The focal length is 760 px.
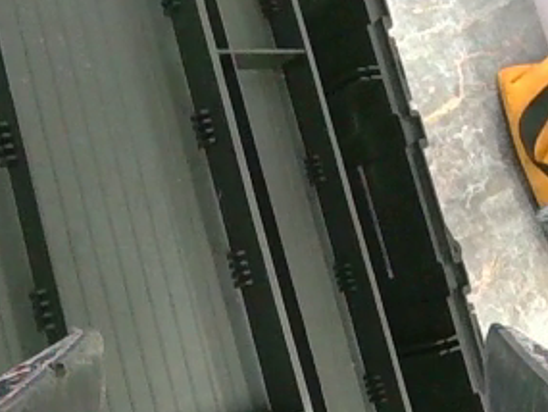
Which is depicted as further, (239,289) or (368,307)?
(368,307)

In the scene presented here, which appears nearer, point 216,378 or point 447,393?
point 216,378

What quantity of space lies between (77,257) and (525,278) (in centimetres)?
60.9

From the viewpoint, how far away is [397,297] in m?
0.595

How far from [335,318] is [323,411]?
0.063 metres

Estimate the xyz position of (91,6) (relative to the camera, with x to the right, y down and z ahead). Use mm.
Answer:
(-83, -91, 353)

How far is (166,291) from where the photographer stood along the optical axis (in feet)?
1.096

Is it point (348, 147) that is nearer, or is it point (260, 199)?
point (260, 199)

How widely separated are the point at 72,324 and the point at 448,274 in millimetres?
337

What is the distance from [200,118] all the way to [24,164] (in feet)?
0.303

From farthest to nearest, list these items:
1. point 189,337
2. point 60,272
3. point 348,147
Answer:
1. point 348,147
2. point 189,337
3. point 60,272

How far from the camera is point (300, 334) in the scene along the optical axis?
41.0 centimetres

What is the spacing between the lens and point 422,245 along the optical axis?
57.6cm

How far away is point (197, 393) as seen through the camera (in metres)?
0.327

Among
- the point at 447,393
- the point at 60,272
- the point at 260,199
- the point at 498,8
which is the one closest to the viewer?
the point at 60,272

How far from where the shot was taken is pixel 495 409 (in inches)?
5.28

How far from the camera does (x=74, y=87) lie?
0.336 m

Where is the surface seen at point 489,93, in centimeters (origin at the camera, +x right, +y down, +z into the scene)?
(24.6, -12.8, 85.9)

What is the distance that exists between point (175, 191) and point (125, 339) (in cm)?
7.3

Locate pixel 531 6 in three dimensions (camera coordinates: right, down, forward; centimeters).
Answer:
(33.3, -25.6, 97.1)

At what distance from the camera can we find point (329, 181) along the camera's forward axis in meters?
0.460

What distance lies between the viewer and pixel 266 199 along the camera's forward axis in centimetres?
42.2

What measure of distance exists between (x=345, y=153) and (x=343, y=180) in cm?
16.8
